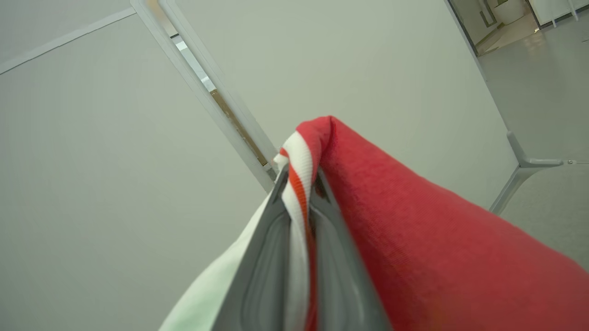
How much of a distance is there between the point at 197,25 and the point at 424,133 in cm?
73.7

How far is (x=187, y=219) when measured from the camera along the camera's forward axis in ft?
1.75

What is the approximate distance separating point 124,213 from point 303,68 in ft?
1.83

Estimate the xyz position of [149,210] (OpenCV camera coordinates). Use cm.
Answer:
(-33.0, 11.9, 50.9)

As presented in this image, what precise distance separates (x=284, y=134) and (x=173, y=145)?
267mm

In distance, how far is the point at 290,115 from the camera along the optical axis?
0.60 meters

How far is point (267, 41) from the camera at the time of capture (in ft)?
1.92

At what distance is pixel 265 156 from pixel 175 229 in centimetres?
27.5

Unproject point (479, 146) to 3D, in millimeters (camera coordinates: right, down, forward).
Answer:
(697, -45, 830)

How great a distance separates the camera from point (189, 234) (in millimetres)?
534

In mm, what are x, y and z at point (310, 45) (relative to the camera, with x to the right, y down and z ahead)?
(47, -315, 626)

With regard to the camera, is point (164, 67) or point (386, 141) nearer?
point (164, 67)

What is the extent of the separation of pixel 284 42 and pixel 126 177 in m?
0.51

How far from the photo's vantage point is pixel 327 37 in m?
0.65

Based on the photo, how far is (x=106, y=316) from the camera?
471mm

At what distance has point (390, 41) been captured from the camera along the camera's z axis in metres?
0.72

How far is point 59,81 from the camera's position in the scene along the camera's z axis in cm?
41.4

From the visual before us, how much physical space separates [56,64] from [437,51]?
1.06 m

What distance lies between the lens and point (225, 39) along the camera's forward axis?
0.54 m

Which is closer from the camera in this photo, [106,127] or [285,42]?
[106,127]

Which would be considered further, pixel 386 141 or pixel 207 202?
pixel 386 141
